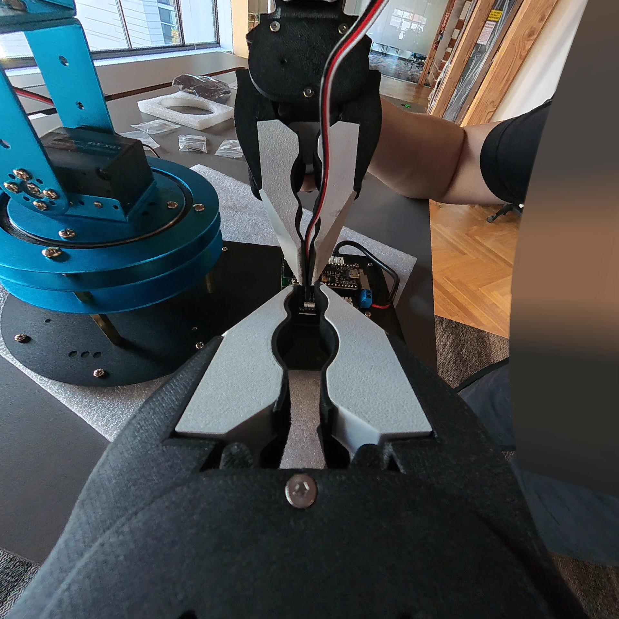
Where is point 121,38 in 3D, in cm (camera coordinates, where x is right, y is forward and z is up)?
(-244.8, 338.0, 352.2)

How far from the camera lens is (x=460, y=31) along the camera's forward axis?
493.8 centimetres

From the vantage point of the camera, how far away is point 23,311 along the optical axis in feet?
0.551

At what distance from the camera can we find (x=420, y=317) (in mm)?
240

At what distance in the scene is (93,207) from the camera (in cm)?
12.7

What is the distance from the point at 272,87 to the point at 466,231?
296.8cm

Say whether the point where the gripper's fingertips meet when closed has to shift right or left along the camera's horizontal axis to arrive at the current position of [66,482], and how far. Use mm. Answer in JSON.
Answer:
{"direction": "left", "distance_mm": 118}

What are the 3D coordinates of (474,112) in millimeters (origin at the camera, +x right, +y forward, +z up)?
(1415, 2224, 1688)

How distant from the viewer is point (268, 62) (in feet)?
0.502

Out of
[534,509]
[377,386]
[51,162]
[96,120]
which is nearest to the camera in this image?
[377,386]

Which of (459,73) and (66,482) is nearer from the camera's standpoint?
(66,482)

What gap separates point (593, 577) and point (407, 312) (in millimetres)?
1606

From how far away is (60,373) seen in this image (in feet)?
0.488

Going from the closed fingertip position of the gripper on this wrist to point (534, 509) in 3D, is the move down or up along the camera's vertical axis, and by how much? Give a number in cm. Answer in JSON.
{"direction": "down", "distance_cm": 39.8}

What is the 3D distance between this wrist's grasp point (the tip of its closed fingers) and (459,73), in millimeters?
5188

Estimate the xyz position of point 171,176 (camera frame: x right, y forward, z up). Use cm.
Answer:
(-9.2, 17.4, 8.9)

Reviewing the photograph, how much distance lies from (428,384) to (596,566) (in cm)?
173.7

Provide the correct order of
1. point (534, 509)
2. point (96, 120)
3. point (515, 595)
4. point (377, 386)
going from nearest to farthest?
point (515, 595)
point (377, 386)
point (96, 120)
point (534, 509)

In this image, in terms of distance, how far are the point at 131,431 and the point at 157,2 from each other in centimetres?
601.2

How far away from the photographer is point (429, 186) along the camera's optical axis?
353 millimetres

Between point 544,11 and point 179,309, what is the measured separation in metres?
3.072

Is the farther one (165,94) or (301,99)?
(165,94)

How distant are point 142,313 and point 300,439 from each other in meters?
0.138

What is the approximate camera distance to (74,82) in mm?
127

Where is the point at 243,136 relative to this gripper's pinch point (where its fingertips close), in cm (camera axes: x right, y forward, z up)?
(-4.0, 0.5, 9.1)

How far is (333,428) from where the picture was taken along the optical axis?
0.239 ft
